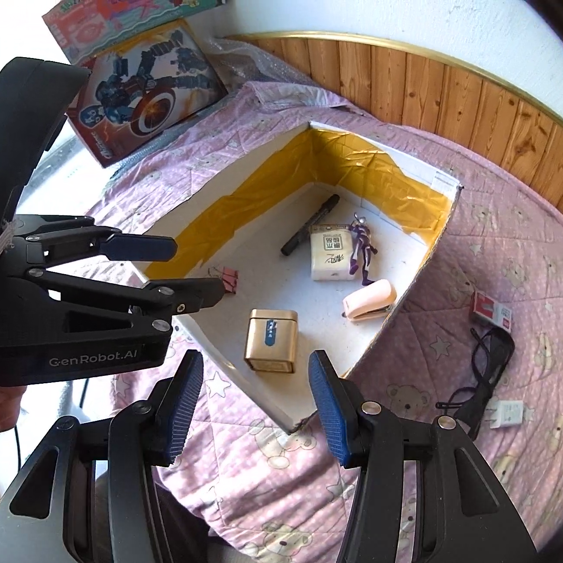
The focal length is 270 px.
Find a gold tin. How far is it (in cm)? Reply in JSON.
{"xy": [272, 335], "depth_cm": 24.4}
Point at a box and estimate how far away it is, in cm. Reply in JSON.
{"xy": [238, 221], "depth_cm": 34.5}
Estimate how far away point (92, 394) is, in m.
0.284
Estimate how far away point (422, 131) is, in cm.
46.8
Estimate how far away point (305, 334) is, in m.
0.288
